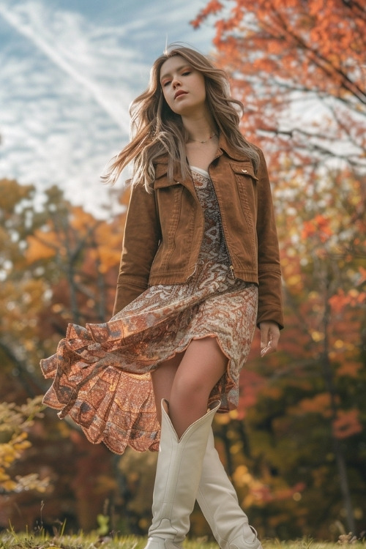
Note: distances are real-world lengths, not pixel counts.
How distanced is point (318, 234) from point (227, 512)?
775 cm

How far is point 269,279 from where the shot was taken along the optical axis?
304 cm

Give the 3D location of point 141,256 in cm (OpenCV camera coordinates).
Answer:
(-19, -8, 300)

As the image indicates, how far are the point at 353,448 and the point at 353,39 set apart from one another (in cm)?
1159

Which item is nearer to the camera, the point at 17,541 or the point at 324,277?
the point at 17,541

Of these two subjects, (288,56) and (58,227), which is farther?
(58,227)

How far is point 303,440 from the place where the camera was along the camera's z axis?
1546cm

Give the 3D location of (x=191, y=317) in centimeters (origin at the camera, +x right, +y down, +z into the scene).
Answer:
(4, 18, 272)

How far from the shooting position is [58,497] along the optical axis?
18.4m

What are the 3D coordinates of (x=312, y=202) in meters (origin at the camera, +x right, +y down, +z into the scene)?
(2.41, -1.34, 11.96)

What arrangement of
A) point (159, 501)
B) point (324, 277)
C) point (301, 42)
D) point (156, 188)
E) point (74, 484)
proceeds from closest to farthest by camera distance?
point (159, 501)
point (156, 188)
point (301, 42)
point (324, 277)
point (74, 484)

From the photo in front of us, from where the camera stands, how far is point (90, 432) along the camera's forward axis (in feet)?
9.38

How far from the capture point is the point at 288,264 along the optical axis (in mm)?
14156

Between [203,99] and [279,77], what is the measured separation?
5390 mm

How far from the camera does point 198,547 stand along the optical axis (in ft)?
12.3

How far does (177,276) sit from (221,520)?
105 cm

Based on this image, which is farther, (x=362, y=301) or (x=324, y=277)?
(x=324, y=277)

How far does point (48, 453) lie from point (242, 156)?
1600cm

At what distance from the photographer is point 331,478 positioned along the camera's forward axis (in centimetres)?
1595

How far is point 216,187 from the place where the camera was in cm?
285

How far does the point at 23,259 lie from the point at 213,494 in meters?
19.6

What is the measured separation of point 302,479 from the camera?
16.0 metres

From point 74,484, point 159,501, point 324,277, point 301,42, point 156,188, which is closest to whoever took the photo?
point 159,501
